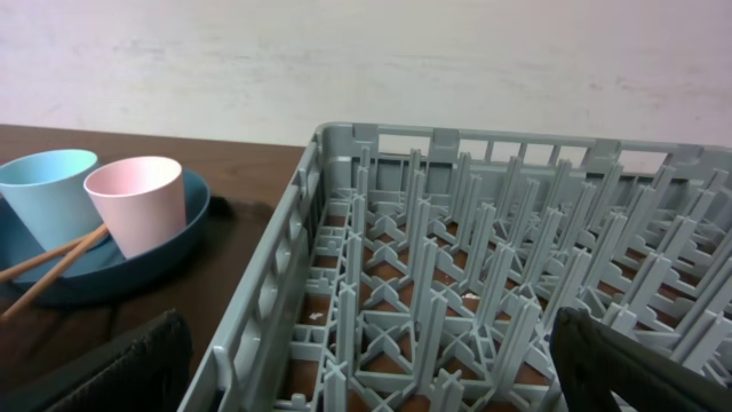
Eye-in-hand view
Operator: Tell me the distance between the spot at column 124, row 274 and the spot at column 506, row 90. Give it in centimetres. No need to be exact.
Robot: 53 centimetres
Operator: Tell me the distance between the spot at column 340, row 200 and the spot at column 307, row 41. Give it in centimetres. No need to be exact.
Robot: 26 centimetres
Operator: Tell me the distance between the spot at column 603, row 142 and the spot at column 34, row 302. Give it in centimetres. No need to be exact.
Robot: 56 centimetres
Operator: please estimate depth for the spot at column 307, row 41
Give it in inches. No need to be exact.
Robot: 21 inches
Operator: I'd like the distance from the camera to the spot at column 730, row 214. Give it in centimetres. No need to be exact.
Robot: 41 centimetres
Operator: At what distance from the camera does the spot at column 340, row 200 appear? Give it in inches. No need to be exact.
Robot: 18 inches
